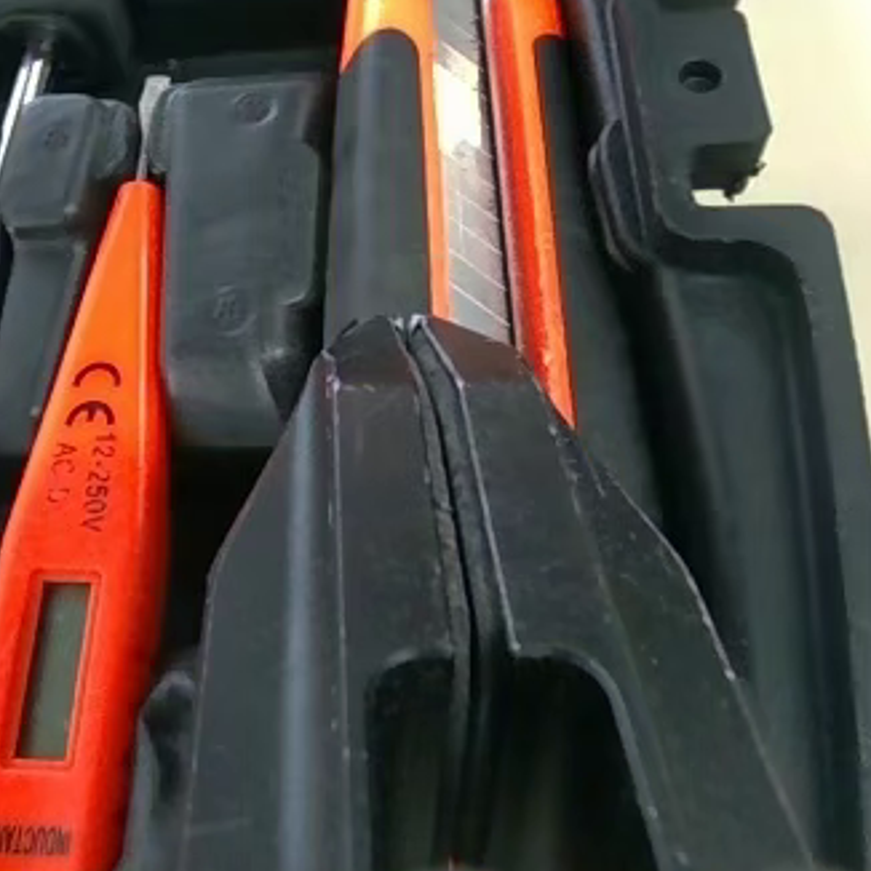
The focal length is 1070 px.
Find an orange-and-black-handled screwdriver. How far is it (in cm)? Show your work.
Position in the image: (81, 575)
Edge pixels: (2, 551), (165, 581)
Size in pixels = sqrt((165 - 2)**2 + (581 - 551)**2) = 166 px
Actual size ~ 1.8 cm
Depth = focal length * actual size / size in pixels = 1070 * 1.8 / 166 = 11.6 cm
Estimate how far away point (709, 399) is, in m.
0.11
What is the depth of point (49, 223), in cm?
13.4
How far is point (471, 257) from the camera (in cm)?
11.9
